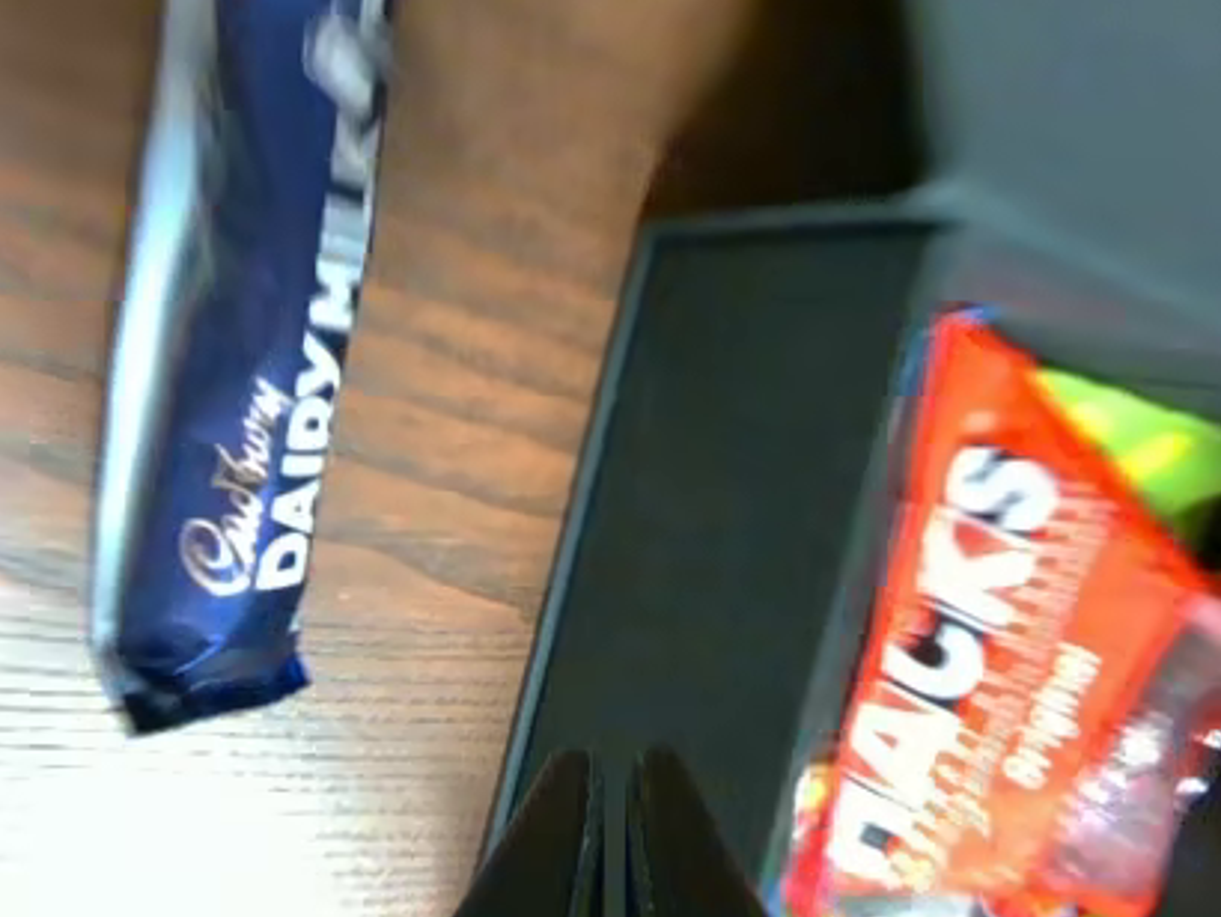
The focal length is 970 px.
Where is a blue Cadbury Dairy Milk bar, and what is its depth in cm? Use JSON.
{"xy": [245, 367], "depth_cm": 14.3}
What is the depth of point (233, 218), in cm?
14.2
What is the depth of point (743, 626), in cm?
15.4
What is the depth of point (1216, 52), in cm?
18.6
